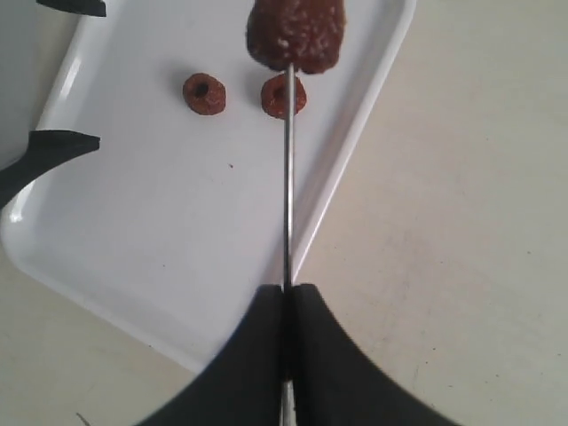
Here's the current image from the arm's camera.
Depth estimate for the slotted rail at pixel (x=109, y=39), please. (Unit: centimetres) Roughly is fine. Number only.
Not in view.
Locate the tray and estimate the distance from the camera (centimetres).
(x=178, y=221), 27 cm
